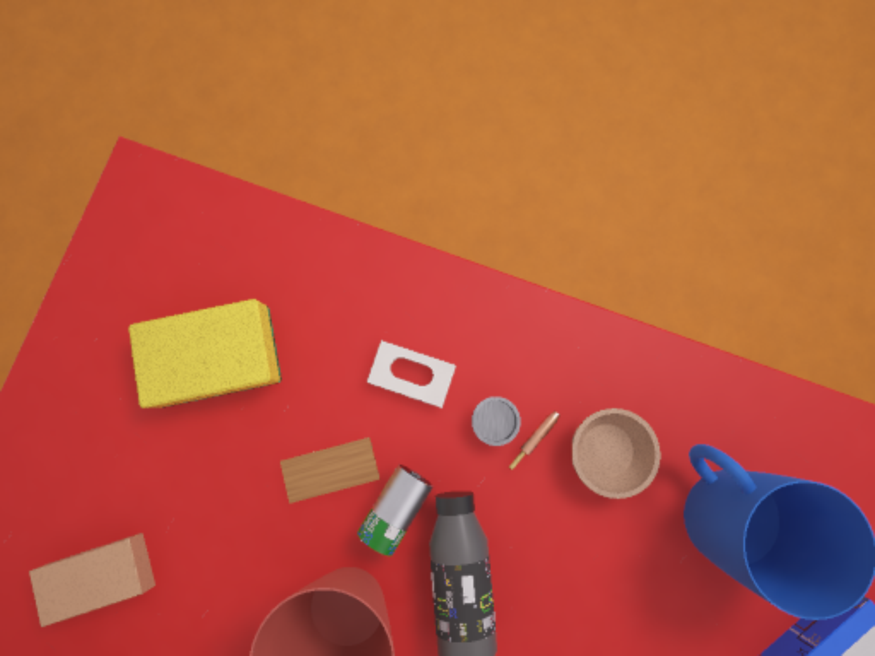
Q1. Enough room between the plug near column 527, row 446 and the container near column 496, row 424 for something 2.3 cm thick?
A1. no

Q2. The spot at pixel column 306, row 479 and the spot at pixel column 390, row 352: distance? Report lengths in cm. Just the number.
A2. 12.3

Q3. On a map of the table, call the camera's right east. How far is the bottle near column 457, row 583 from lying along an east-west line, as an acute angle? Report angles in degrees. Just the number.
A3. 85

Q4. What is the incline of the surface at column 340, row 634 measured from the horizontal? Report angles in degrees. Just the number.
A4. 1

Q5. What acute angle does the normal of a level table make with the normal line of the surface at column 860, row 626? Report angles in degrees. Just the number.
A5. 0

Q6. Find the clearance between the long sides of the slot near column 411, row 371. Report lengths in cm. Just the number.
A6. 1.8

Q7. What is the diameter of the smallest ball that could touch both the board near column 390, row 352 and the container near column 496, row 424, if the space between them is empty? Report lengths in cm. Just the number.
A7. 2.5

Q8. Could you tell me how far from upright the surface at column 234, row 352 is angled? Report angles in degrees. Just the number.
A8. 90

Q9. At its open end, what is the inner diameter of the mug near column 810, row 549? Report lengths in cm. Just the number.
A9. 8.3

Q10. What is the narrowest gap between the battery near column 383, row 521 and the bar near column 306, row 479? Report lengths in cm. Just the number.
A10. 1.0

